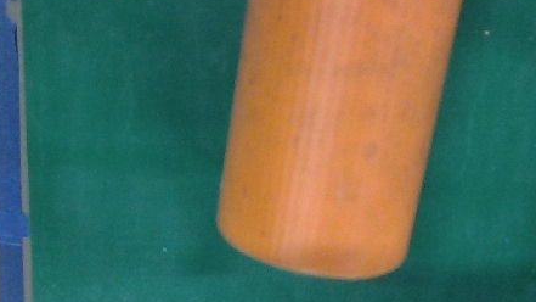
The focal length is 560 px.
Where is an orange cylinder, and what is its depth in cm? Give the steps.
Pixel: (344, 78)
Edge pixels: (242, 43), (442, 81)
Size in the image = √((442 - 242)² + (81 - 43)²) = 204 px
Physical size ≈ 4.6 cm
Distance from the camera = focal length × physical size / size in the image = 560 × 4.6 / 204 = 12.6 cm
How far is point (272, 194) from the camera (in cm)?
12.2
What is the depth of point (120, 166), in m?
0.148
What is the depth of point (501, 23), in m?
0.143
